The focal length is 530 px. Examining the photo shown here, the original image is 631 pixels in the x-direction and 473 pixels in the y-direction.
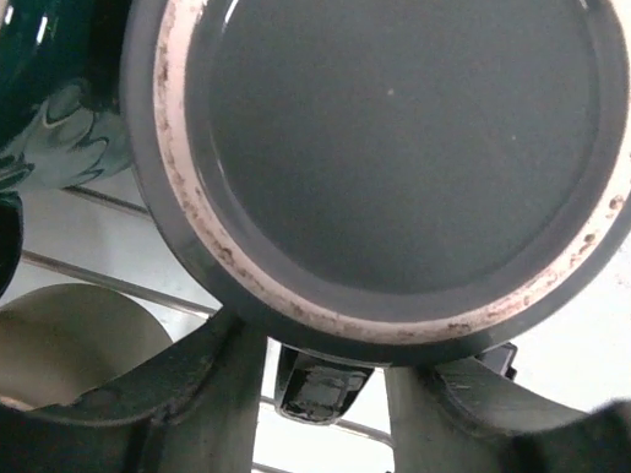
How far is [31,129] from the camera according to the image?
8.9 cm

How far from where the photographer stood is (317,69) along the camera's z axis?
7.3cm

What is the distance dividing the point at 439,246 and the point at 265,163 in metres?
0.028

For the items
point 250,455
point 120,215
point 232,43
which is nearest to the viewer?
point 232,43

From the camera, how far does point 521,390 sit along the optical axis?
0.268ft

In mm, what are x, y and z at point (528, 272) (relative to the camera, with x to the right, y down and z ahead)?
(32, 5, 77)

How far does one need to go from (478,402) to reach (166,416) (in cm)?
4.3

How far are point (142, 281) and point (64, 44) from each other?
0.455ft

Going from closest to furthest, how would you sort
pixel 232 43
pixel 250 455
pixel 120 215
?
pixel 232 43 → pixel 250 455 → pixel 120 215

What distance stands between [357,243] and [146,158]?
3.3 cm

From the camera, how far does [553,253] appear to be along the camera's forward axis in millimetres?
77

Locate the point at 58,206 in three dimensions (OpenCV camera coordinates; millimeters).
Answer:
(-98, -11, 203)

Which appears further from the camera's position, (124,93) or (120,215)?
(120,215)

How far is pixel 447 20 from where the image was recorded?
0.072 metres

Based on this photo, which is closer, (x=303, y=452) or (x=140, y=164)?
(x=140, y=164)

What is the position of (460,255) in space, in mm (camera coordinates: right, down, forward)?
(22, 3, 78)

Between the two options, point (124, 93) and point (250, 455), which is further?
point (250, 455)

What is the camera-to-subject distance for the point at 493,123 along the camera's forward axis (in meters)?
0.075

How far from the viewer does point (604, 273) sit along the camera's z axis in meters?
0.219

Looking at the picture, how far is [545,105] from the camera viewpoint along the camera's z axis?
0.242 ft

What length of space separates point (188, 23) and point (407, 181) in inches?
1.44

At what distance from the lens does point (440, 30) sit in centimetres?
7.2
